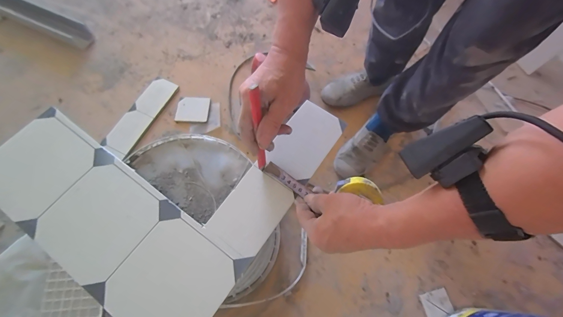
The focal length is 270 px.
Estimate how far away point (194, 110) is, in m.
0.838
